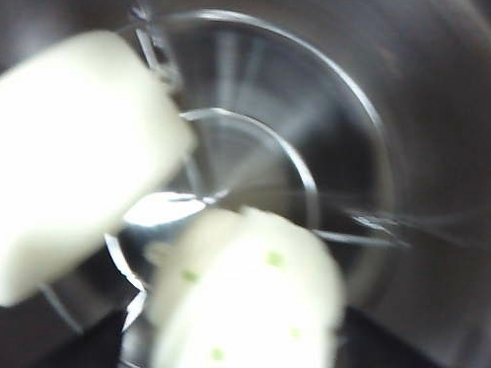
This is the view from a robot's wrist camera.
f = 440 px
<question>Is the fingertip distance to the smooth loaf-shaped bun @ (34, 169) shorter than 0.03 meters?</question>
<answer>nope</answer>
